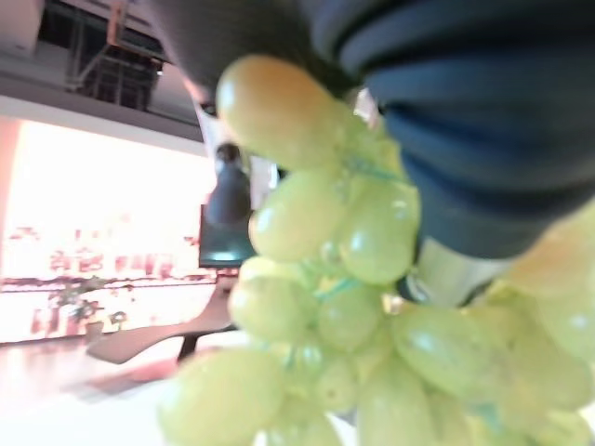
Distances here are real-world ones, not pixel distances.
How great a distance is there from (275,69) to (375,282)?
0.061m

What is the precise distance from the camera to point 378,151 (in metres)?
0.083

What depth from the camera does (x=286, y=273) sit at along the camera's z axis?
97 mm

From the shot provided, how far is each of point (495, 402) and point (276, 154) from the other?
94 millimetres

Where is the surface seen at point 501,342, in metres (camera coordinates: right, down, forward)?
(0.057, 0.030, 0.084)

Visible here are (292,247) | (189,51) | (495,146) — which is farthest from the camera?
(292,247)

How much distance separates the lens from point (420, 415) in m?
0.082

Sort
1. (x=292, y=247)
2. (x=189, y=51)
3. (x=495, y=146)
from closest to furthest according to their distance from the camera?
(x=495, y=146) → (x=189, y=51) → (x=292, y=247)

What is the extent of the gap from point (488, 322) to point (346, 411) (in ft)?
0.167

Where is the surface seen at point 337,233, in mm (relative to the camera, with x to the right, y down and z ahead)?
(9, -2, 85)

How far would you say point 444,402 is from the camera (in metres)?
0.084

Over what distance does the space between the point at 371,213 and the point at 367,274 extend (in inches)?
0.68

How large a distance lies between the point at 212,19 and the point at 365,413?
4.13 inches

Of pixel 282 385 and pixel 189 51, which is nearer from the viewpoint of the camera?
pixel 189 51

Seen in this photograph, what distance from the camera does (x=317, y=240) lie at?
85 mm

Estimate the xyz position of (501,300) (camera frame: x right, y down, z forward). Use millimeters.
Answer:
(60, 19, 88)

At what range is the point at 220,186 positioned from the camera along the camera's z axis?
0.360 feet

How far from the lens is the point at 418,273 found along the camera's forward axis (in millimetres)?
78

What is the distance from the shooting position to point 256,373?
8.5cm

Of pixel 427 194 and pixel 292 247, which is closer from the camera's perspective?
pixel 427 194

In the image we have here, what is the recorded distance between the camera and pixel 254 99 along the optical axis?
0.067m

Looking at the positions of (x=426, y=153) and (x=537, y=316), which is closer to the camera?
(x=426, y=153)

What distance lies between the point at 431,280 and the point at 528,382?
0.044 m
